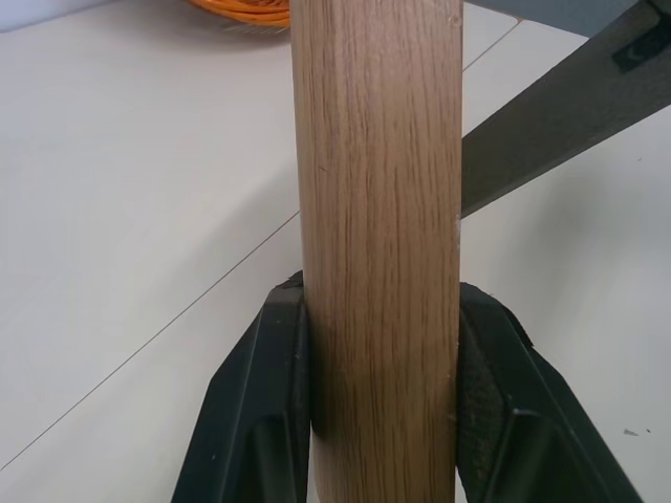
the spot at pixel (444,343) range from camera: 7 cm
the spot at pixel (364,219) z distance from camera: 7 cm
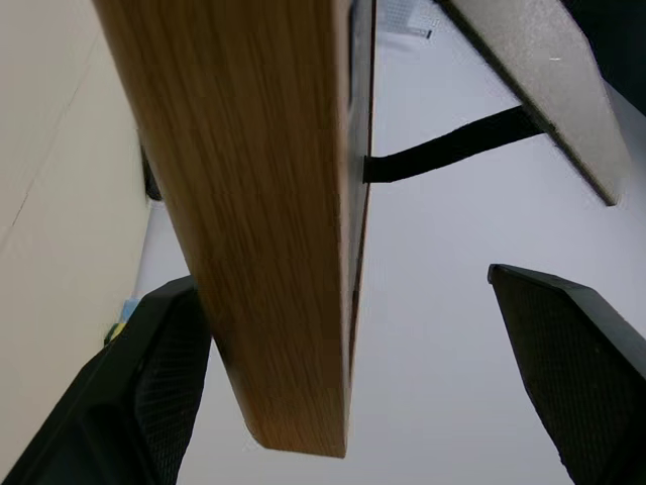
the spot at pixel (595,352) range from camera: 6 cm
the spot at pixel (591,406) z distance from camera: 7 cm
